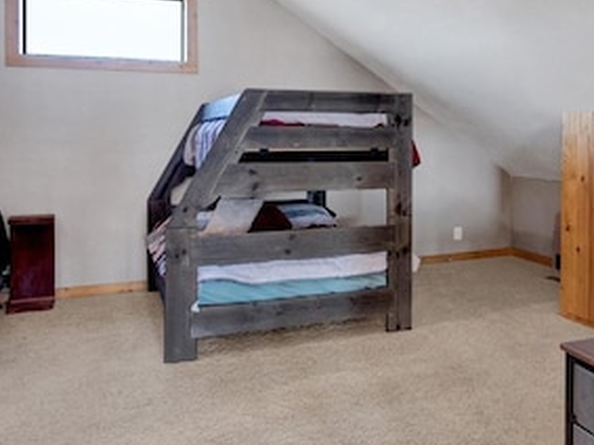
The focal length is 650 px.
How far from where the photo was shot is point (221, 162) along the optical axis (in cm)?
353

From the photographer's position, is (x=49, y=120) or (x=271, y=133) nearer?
(x=271, y=133)

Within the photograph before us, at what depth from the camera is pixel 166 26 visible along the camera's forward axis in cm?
533

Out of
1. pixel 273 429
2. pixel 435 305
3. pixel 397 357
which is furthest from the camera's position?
pixel 435 305

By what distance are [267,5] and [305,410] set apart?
361 centimetres

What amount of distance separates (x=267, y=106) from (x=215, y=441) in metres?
1.67

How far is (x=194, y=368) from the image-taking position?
3.57 m

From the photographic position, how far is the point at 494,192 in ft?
20.0

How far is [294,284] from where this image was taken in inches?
148

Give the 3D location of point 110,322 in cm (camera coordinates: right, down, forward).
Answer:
(-111, 59, 454)

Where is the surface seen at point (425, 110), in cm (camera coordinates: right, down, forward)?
(117, -103, 577)

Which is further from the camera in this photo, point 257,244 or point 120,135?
point 120,135

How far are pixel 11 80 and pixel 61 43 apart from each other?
0.43m

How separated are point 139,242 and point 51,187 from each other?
0.73 meters

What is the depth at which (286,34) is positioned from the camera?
5.50 m

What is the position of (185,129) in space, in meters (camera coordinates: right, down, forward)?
(-0.84, -0.76, 5.41)

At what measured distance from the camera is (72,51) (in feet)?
16.9

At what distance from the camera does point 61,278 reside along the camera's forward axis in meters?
5.26

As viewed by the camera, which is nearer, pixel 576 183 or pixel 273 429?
pixel 273 429

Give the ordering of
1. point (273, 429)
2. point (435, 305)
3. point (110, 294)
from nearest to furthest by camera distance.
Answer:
1. point (273, 429)
2. point (435, 305)
3. point (110, 294)

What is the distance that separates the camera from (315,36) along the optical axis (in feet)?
18.2

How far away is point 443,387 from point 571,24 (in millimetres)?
1856

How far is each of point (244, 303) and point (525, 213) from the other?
3304 mm
